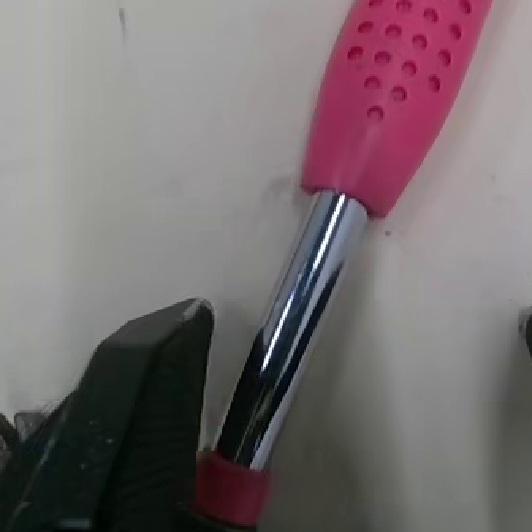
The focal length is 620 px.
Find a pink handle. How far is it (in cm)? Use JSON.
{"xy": [398, 64], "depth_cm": 9.9}
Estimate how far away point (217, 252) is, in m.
0.111
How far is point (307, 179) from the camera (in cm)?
10.2
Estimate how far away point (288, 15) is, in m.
0.117
